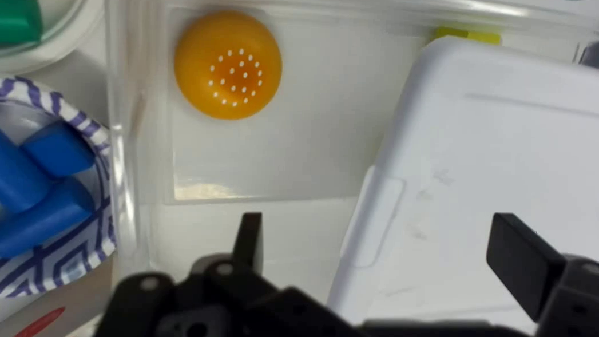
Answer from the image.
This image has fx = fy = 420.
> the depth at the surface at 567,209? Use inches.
11.6 in
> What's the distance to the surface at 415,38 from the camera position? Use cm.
32.6 cm
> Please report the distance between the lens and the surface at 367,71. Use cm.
32.4 cm
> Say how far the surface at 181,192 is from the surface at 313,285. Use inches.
6.7 in
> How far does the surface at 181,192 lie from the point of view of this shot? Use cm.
31.6 cm
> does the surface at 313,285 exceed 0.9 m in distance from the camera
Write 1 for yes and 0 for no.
0
